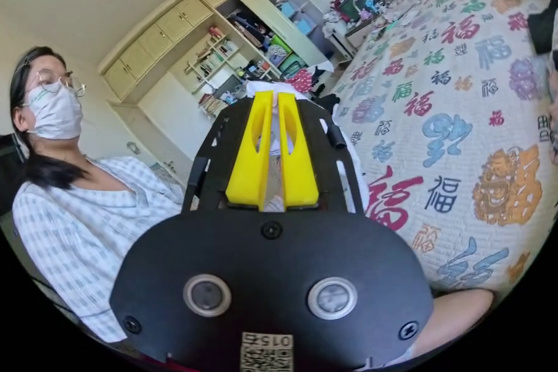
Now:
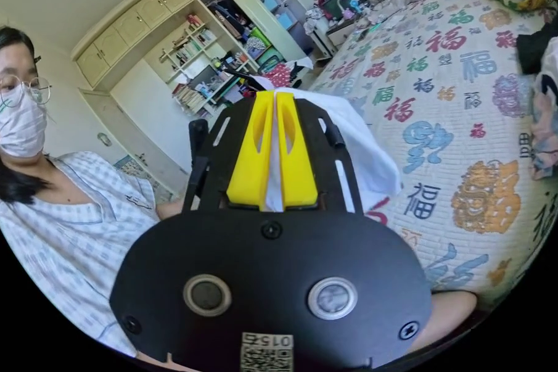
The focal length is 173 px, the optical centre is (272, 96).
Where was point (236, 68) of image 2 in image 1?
[259, 76]
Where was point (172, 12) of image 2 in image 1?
[194, 26]
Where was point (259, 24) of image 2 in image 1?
[278, 32]
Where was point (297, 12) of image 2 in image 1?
[315, 17]
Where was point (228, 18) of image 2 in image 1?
[248, 28]
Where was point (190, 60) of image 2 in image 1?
[214, 70]
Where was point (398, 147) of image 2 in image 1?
[418, 141]
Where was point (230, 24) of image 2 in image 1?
[251, 34]
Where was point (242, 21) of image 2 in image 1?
[262, 30]
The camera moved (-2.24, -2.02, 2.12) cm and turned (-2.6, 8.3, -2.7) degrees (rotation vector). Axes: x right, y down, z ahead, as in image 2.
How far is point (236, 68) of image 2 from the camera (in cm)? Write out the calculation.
In image 1: (259, 76)
Lens distortion: small
Without the rotation = (259, 76) rotated by (2.6, -8.3, 2.7) degrees = (234, 66)
Disparity in x = 234 - 236 = -2 px, too small to triangulate
Depth ~ 255.8 cm
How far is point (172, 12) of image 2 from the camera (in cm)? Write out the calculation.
In image 1: (194, 26)
Lens distortion: too large to triangulate
Depth ~ 212.8 cm
